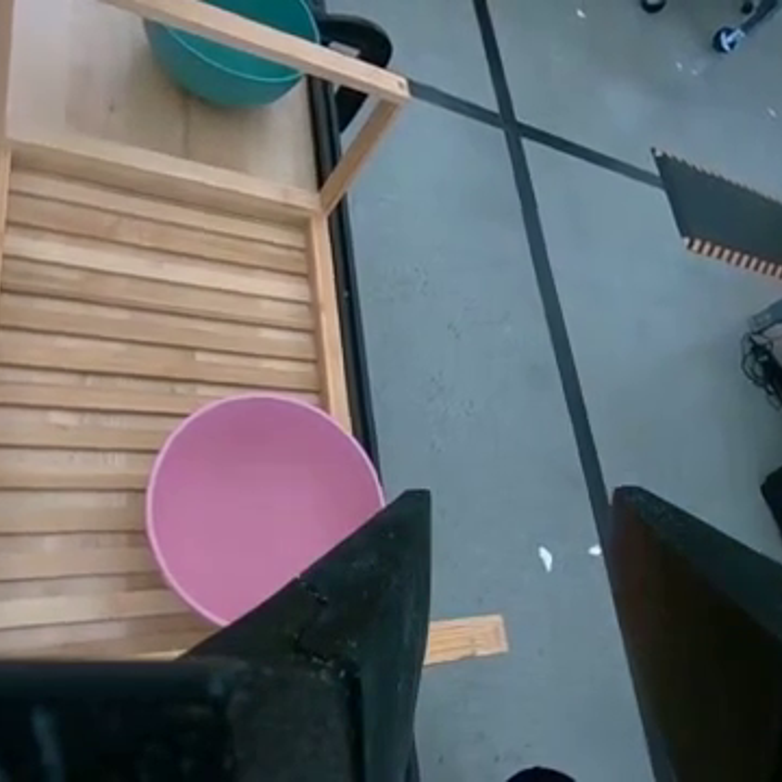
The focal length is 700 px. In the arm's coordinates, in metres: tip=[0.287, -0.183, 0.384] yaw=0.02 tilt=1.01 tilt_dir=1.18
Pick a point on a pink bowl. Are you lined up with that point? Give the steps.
Pink bowl: at (263, 511)
Going straight down, the gripper lands at: (98, 722)
Error right in the picture ≈ 0.072 m
Error up in the picture ≈ 0.136 m
Picture right, in the arm's axes = (cos(yaw), sin(yaw)) = (cos(0.02), sin(0.02)) = (1.000, 0.020)
Picture up, in the arm's axes = (-sin(yaw), cos(yaw)) = (-0.020, 1.000)
Move = error right × picture right + error up × picture up = 0.072 × (1.000, 0.020) + 0.136 × (-0.020, 1.000) = (0.069, 0.137) m
Goal = tip + move = (0.287, -0.183) + (0.069, 0.137) = (0.356, -0.046) m
Distance to move = √(0.069² + 0.137²) = 0.153 m
Lined up (within 0.02 m)? 0.153 ≥ 0.02, so no
